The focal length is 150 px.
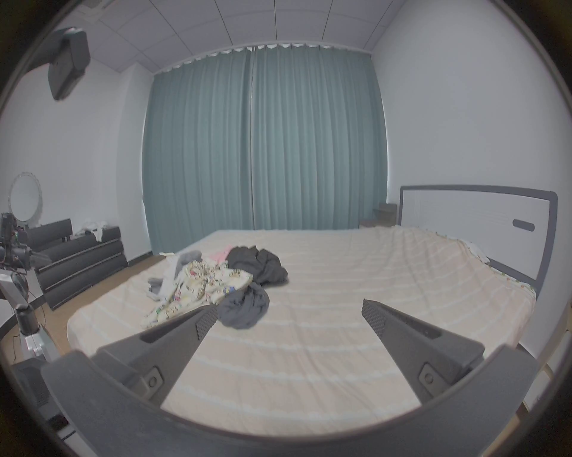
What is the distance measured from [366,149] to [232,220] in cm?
185.5

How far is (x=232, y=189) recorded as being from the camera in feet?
5.713

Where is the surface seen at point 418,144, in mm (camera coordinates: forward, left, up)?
(1058, -1248, 794)

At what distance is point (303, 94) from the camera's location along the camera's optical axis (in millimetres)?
1483

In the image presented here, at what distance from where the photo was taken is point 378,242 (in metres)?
0.993

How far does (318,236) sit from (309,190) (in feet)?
2.388

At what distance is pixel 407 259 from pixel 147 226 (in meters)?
2.932

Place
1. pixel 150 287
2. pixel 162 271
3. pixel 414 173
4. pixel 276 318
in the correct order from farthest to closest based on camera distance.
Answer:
pixel 414 173, pixel 162 271, pixel 150 287, pixel 276 318

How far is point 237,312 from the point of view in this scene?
0.365 metres

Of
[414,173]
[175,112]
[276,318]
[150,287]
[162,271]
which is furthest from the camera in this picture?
[175,112]

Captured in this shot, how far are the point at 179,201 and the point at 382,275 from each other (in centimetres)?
227.6

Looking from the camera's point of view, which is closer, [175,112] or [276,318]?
[276,318]

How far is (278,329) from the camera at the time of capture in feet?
1.170

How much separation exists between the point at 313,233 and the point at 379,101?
6.326ft

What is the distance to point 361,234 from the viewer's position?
1230 millimetres

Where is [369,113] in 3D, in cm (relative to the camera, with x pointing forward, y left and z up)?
(150.0, -103.7, 143.0)

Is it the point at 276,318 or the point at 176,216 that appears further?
the point at 176,216

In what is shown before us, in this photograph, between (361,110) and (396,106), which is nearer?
(396,106)

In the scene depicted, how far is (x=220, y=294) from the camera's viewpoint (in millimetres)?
395

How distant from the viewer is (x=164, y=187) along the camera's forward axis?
5.662 ft

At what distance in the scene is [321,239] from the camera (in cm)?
115.8

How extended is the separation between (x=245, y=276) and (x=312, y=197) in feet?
4.851

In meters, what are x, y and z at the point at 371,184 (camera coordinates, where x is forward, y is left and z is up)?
(1.733, -1.066, 0.548)
